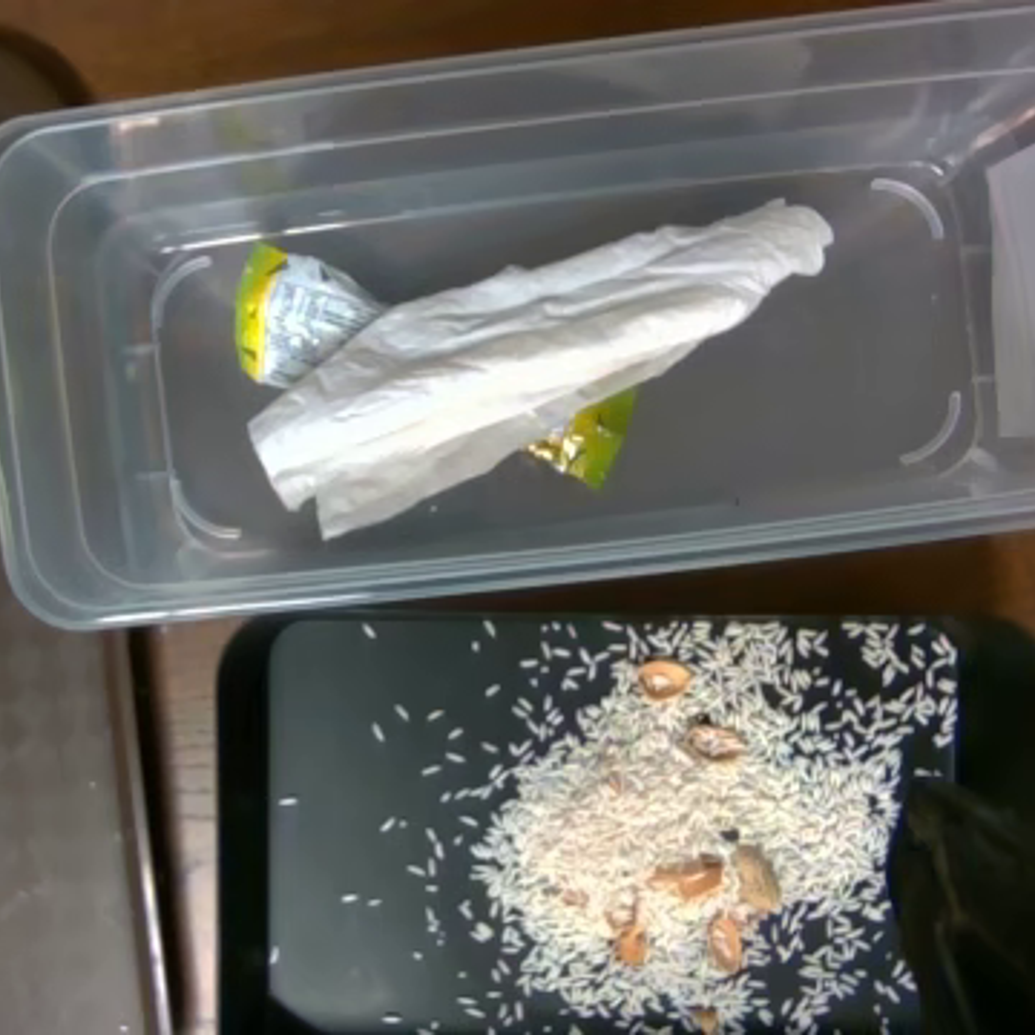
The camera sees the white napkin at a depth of 29.9cm.
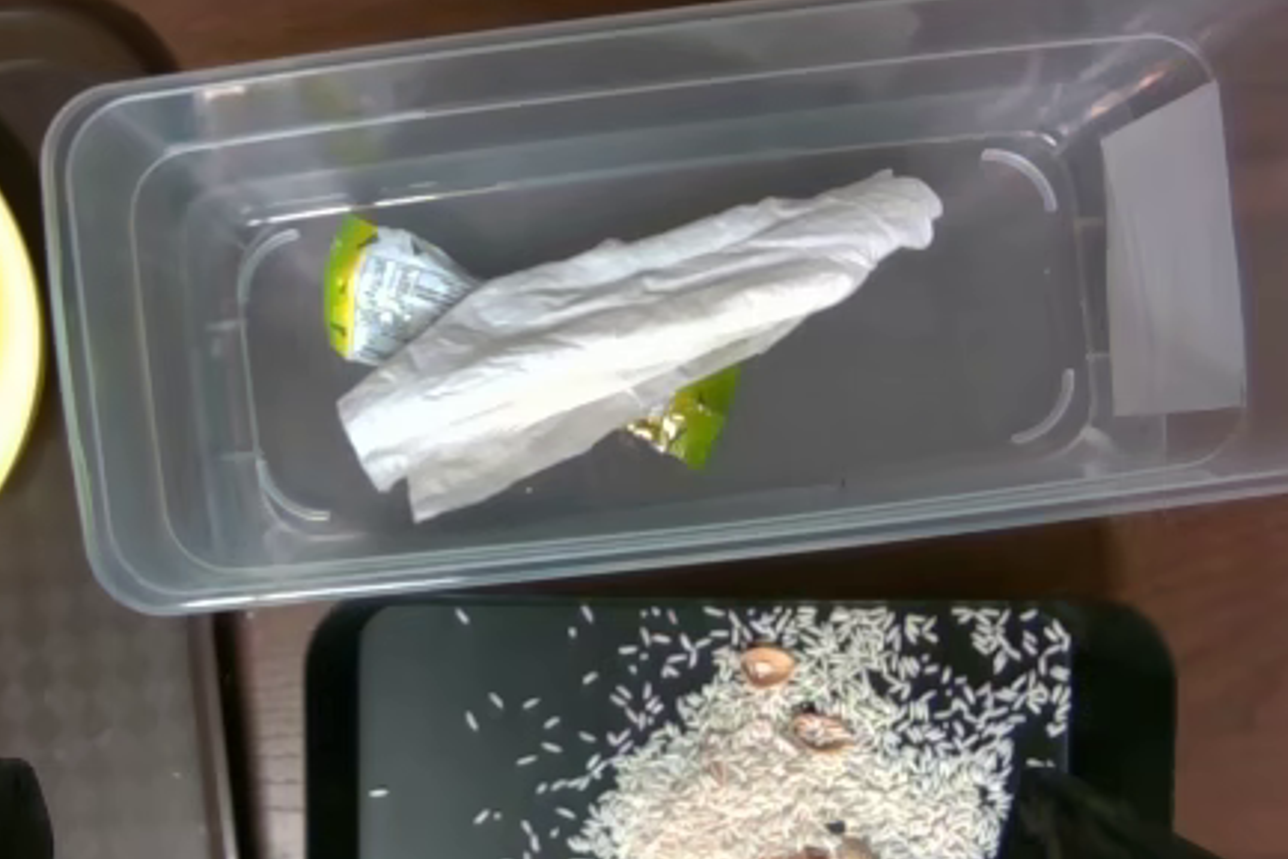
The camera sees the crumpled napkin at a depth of 29.8cm.
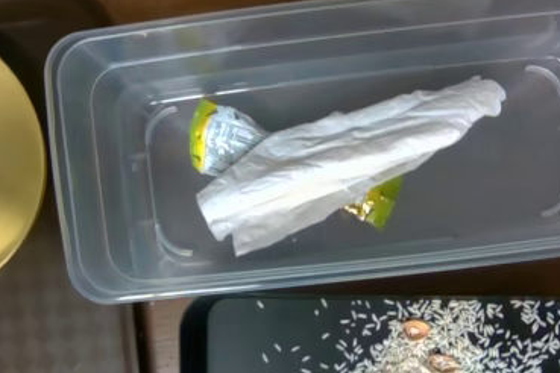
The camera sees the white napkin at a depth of 29.6cm.
